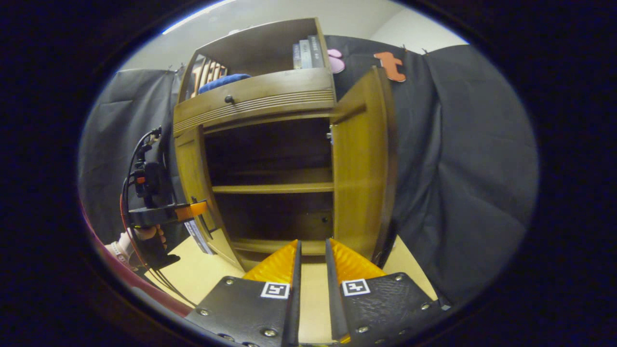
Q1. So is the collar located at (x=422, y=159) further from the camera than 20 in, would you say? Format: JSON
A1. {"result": null}

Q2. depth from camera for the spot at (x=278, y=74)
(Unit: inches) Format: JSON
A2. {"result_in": 12.3}

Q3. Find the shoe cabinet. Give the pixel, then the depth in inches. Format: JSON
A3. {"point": [255, 103], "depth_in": 13.1}

